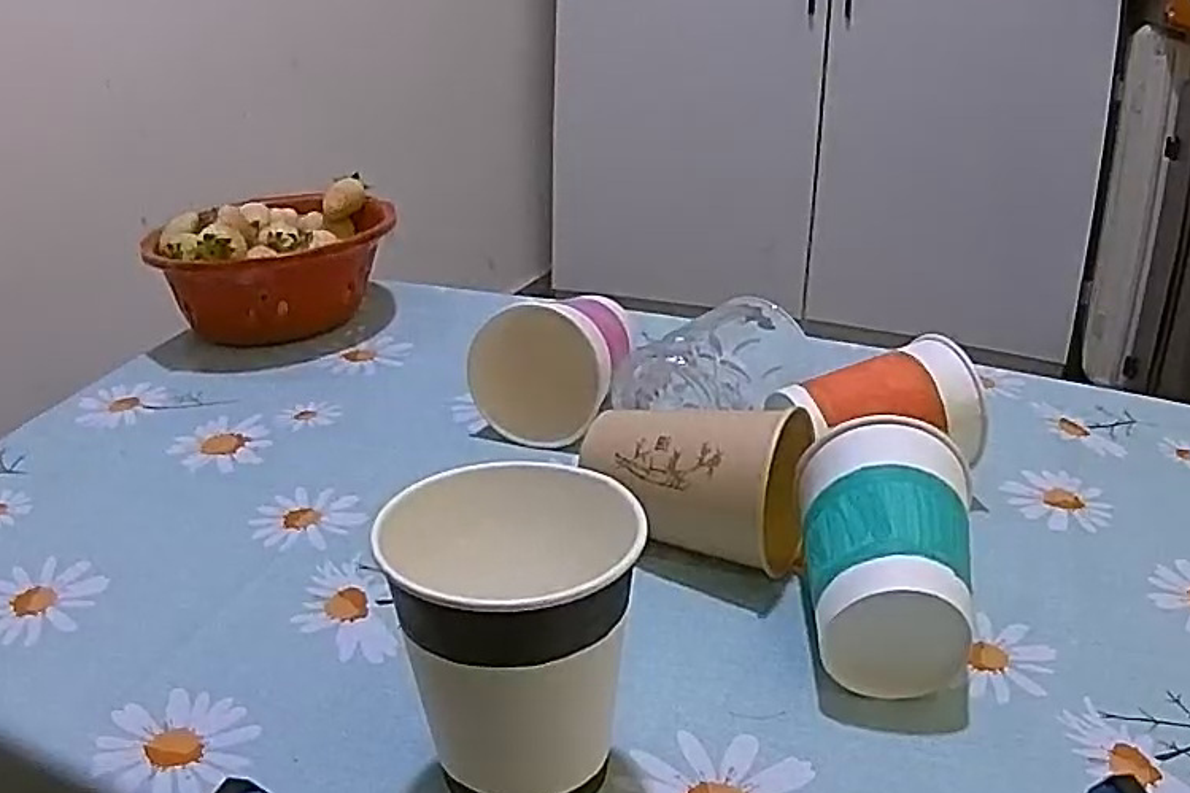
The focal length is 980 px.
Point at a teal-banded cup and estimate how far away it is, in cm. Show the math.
Position in the image: (882, 488)
Edges: (804, 558), (968, 555)
Span in pixels = sqrt((968 - 804)^2 + (558 - 555)^2) = 164 px
True span ≈ 5.8 cm
Distance from the camera = focal length * true span / span in pixels = 980 * 5.8 / 164 = 34.7 cm
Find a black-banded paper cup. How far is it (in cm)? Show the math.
Position in the image: (510, 566)
Edges: (414, 672), (627, 604)
Span in pixels = sqrt((627 - 414)^2 + (672 - 604)^2) = 224 px
True span ≈ 6.1 cm
Distance from the camera = focal length * true span / span in pixels = 980 * 6.1 / 224 = 26.7 cm
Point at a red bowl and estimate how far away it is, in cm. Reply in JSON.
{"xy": [255, 301], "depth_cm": 57.9}
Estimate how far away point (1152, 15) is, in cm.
125.0
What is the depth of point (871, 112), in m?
1.570
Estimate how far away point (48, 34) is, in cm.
67.6
